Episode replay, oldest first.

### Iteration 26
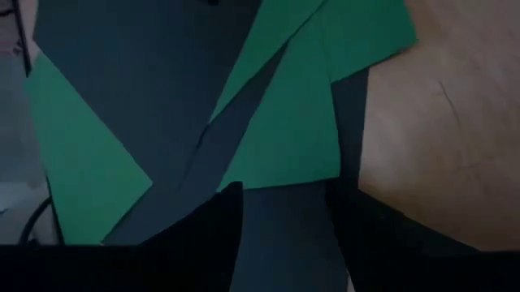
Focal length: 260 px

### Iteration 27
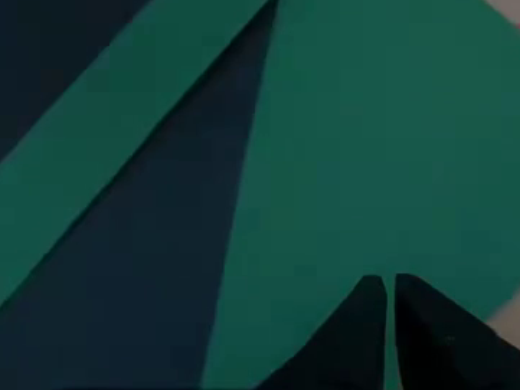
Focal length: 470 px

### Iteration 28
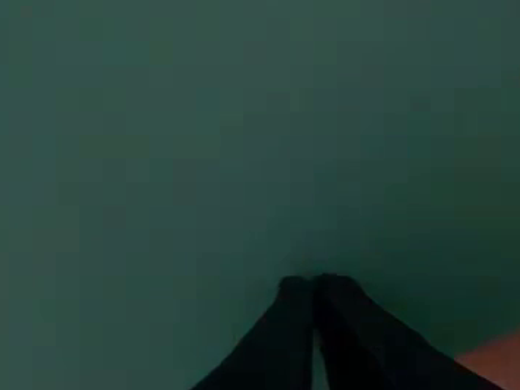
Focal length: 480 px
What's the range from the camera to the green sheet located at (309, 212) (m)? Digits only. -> 0.102
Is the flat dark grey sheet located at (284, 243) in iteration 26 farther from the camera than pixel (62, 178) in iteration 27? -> No
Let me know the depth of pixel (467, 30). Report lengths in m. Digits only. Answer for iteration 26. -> 0.086
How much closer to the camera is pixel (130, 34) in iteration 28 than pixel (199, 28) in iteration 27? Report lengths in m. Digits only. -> 0.068
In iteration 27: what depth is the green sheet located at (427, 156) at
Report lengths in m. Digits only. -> 0.134
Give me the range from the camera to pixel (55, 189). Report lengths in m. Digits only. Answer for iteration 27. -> 0.175
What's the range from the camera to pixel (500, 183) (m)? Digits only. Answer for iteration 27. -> 0.125
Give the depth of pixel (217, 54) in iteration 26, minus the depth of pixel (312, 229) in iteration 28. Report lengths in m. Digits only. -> 0.044
